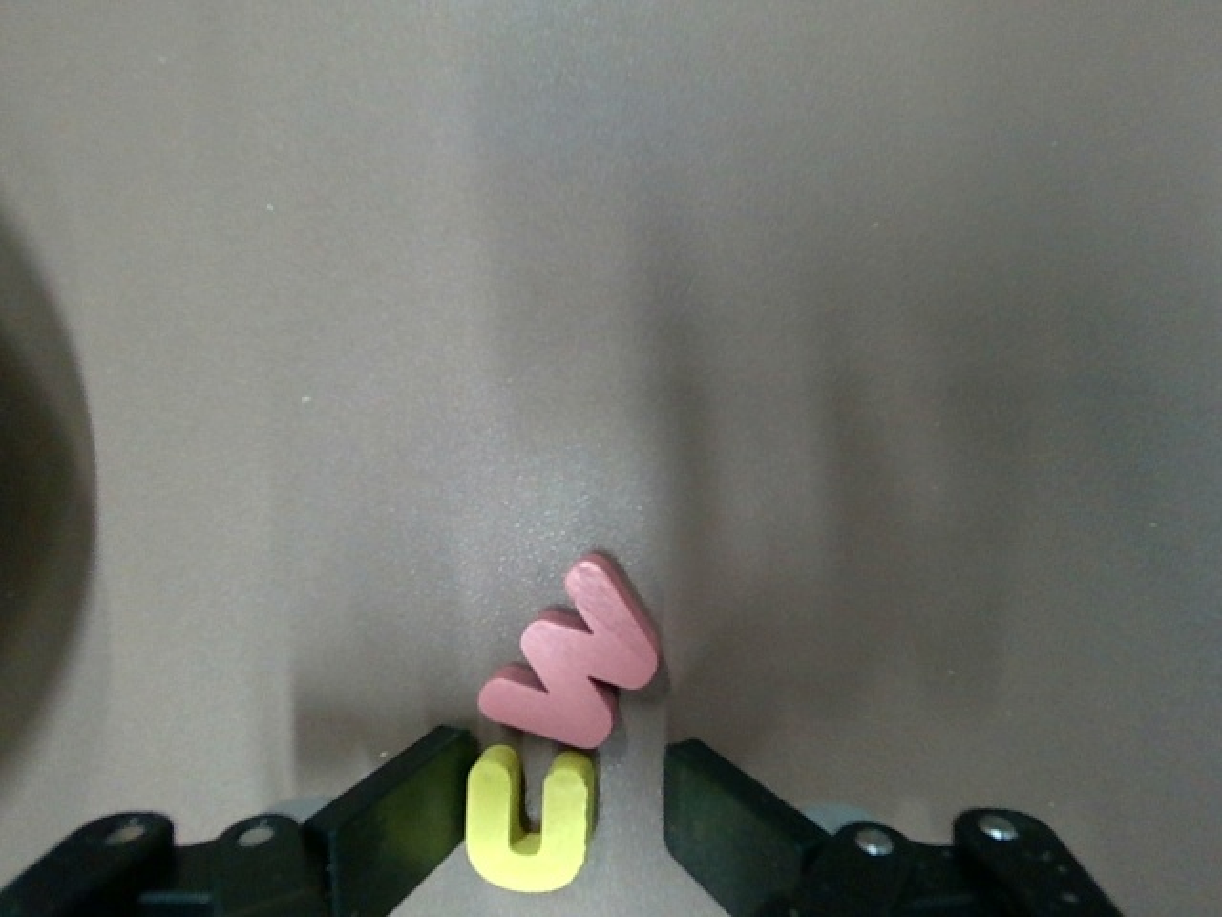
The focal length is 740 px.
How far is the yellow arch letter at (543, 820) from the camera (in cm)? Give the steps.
Physical span ≈ 2.4 cm
Edge pixels: (466, 816), (594, 824)
Apparent span = sqrt((594 - 466)^2 + (824 - 816)^2) = 128 px
Distance from the camera = focal length * physical span / apparent span = 740 * 2.4 / 128 = 13.9 cm
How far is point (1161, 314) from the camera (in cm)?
13.0
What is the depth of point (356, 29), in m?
0.146
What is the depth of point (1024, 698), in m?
0.133
